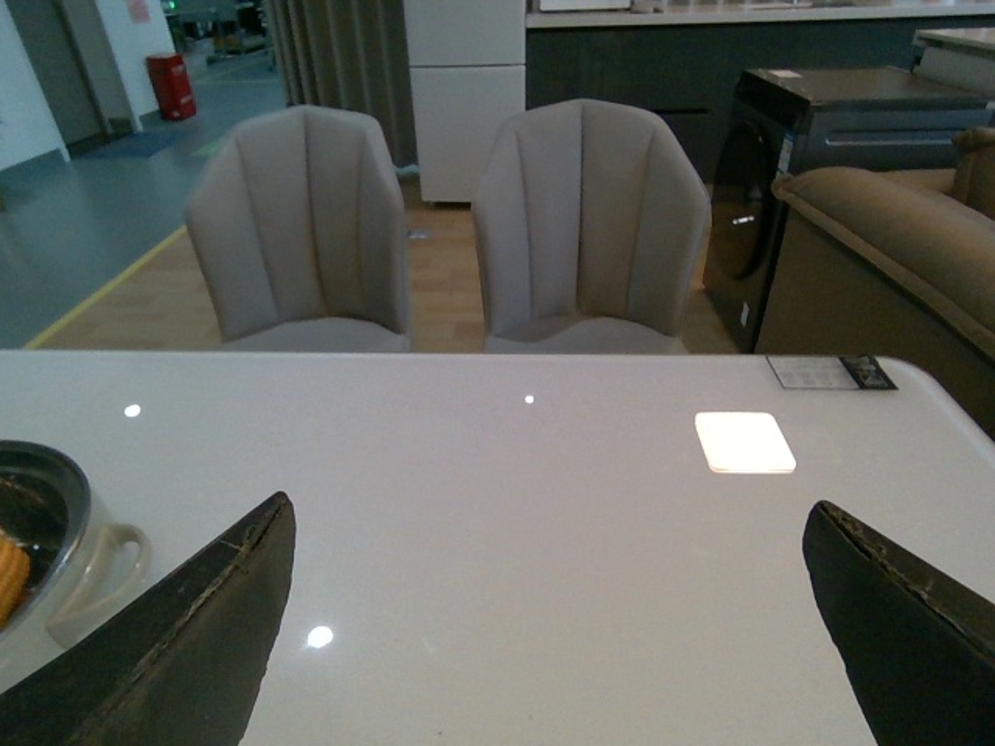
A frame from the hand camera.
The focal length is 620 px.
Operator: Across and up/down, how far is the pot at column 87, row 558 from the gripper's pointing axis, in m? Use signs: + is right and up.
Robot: -0.259, -0.212
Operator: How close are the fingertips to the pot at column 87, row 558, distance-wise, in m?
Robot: 0.386
